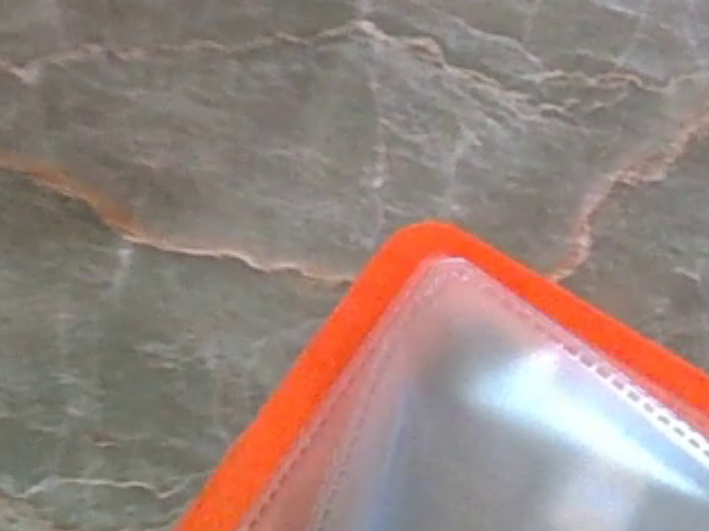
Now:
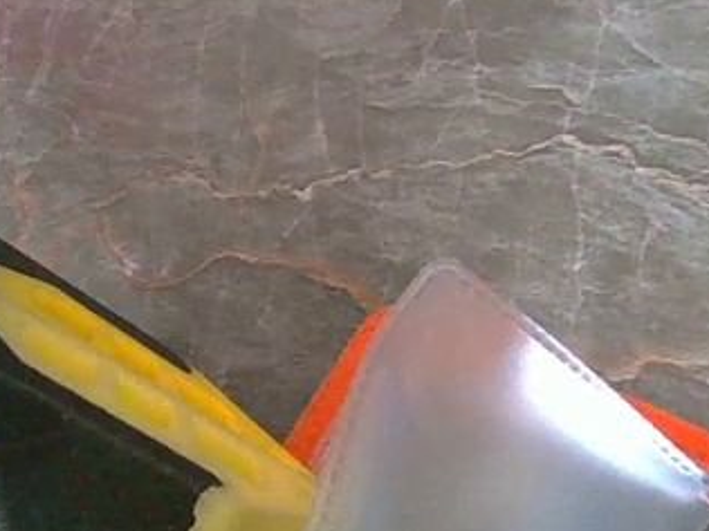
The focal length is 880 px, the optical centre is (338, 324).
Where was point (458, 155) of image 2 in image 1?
[232, 37]
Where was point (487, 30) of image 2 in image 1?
out of view
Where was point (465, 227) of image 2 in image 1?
[241, 128]
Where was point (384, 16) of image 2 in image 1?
out of view
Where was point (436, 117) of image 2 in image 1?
out of view
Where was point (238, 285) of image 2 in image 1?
out of view
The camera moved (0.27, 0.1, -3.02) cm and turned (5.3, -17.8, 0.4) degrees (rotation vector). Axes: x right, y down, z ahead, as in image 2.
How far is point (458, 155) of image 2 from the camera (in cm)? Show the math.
Match in image 1: (232, 37)
Lens distortion: small
Without the rotation = (232, 37) rotated by (-5.3, 17.8, -0.4) degrees = (506, 122)
Parallax in x = 506 − 458 = 48 px
Pixels from centre = 506 − 338 = 168 px
Depth = (focal length × move right − pixels from centre × move ahead) ÷ parallax = (880 × 0.27 − 168 × (-3.02)) ÷ 48 = (237.6 − (-507.36)) ÷ 48 = 744.96 ÷ 48 = 15.5 cm
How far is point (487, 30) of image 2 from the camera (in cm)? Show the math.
Match in image 1: out of view, so can't triangulate
Depth ≈ 16.4 cm
